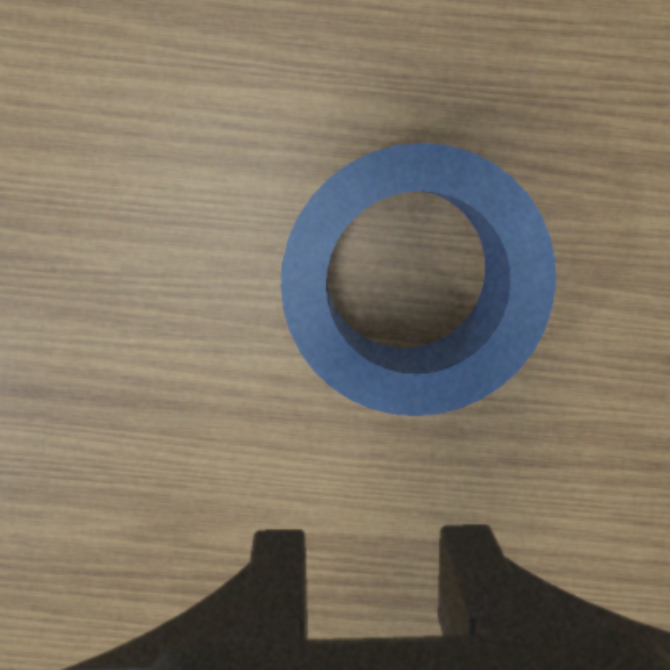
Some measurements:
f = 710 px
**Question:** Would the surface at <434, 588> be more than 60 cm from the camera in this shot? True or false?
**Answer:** false

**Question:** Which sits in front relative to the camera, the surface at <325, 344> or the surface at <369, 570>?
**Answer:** surface at <325, 344>

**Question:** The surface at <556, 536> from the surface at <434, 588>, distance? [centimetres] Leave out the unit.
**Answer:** 6.9

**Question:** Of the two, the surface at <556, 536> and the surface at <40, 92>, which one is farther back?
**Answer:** surface at <556, 536>

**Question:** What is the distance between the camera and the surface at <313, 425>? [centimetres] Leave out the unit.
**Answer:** 35.5

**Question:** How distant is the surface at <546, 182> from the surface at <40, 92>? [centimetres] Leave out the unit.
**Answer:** 23.6

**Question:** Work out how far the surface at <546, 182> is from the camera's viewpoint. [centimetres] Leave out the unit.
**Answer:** 33.1

